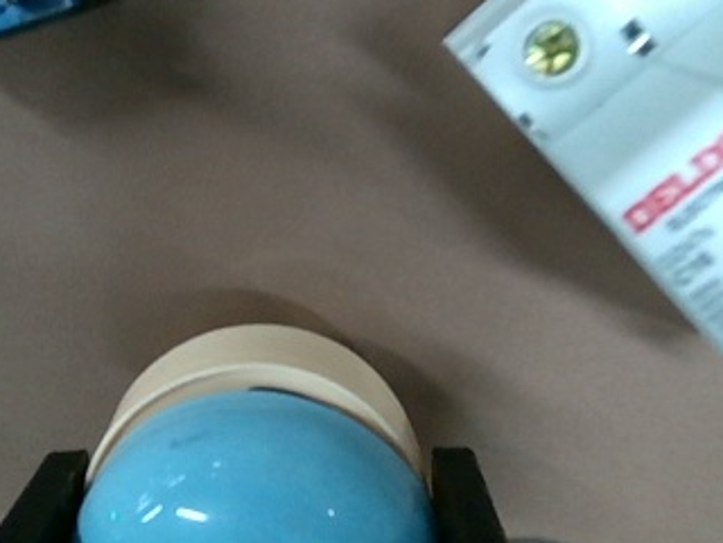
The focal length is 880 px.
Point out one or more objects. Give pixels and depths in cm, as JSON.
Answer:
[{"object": "blue bell", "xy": [254, 541], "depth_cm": 12.7}]

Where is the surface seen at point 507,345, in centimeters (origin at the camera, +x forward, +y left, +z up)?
(16.4, -2.6, -1.3)

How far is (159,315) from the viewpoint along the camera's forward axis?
163 mm

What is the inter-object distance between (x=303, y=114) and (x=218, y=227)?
2.6 cm

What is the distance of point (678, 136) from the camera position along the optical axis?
87mm

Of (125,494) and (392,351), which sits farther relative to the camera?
(392,351)

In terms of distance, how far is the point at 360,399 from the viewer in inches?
5.68

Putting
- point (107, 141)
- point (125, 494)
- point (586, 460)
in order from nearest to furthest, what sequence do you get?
point (125, 494) < point (107, 141) < point (586, 460)

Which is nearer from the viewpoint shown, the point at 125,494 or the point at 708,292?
the point at 708,292

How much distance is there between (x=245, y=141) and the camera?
15.1 centimetres

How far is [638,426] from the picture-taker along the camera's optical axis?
0.556ft

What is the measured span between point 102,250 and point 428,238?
5.9cm

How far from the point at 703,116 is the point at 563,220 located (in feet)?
0.229

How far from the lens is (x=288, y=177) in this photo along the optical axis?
15.4 centimetres

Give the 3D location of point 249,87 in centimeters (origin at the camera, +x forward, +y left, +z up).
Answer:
(14.8, 1.9, 3.2)

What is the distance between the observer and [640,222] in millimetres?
89

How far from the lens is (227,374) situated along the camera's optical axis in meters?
0.145

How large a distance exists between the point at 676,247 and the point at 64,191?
0.108 metres
